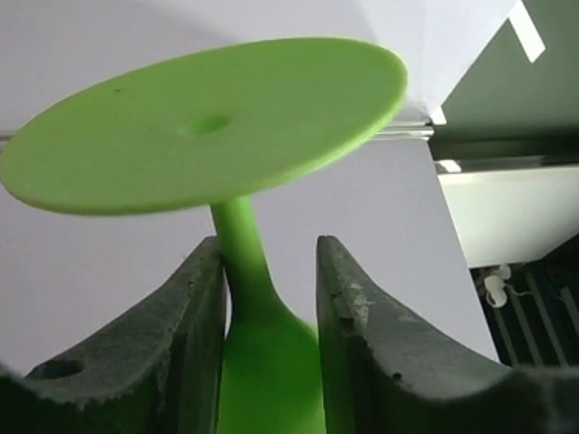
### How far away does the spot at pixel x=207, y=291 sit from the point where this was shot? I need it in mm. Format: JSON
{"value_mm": 112}

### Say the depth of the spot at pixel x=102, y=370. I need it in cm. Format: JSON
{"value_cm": 7.6}

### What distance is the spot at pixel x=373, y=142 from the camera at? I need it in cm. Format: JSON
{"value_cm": 104.0}

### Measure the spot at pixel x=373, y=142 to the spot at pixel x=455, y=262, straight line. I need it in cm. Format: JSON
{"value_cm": 24.4}

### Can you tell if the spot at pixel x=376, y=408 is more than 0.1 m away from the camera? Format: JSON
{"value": false}

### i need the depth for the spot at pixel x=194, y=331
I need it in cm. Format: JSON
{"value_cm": 9.5}

